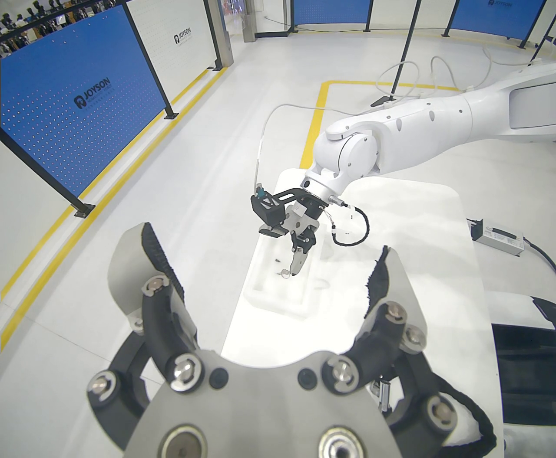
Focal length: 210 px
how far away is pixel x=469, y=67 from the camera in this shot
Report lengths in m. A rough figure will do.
2.5

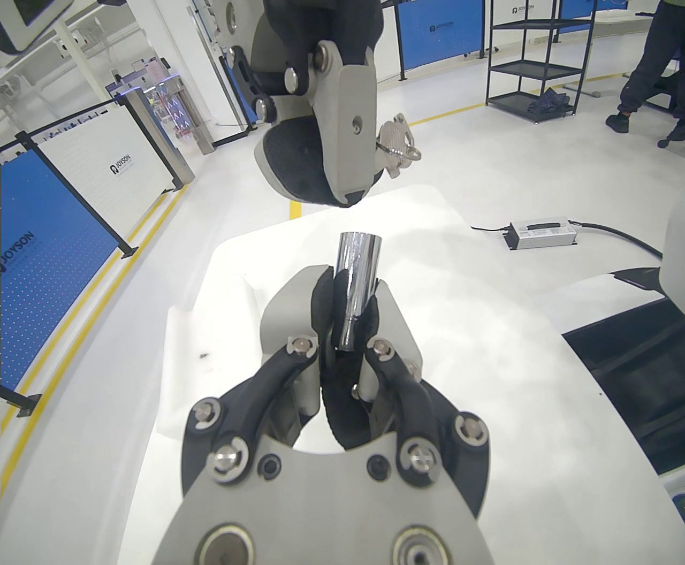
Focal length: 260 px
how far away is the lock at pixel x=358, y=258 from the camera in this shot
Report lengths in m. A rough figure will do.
0.1

